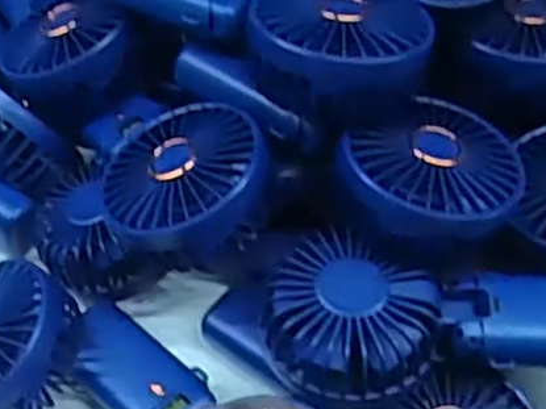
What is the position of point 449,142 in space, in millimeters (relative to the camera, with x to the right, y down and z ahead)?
(83, -29, 405)

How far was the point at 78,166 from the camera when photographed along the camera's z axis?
504 mm

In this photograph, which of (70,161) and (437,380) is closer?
(437,380)

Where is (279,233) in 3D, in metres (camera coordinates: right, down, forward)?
(0.004, 0.017, 0.500)

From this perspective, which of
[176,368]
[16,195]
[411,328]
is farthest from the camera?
[16,195]

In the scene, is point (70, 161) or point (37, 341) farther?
point (70, 161)

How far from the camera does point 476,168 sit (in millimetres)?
407

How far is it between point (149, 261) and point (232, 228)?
0.09 meters

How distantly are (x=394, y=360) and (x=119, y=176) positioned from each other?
163 mm

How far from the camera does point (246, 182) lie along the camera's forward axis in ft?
1.29

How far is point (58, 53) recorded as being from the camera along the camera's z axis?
459 mm

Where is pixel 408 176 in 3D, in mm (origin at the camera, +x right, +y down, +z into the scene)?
(62, -13, 395)

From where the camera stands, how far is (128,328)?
456mm

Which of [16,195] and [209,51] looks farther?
[16,195]

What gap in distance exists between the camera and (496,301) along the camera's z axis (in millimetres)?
405

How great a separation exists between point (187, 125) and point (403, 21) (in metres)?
0.12

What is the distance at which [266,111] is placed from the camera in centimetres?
42.2

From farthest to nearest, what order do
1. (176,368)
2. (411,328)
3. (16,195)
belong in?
(16,195) → (176,368) → (411,328)

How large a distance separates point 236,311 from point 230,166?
9.8cm

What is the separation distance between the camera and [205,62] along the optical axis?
43.8 cm

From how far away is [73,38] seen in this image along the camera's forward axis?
0.46 m

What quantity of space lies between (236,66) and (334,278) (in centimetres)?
12.0

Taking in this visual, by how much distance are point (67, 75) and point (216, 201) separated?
12.7 cm
